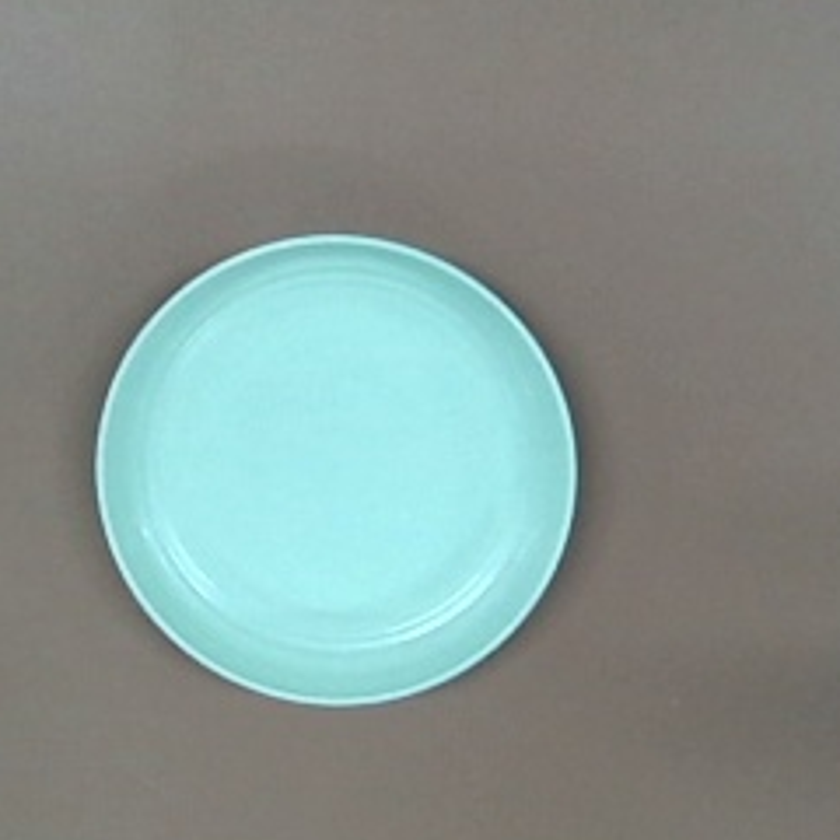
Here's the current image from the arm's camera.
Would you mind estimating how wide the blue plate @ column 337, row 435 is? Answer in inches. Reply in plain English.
Side to side, the width of the blue plate @ column 337, row 435 is about 7.9 inches.
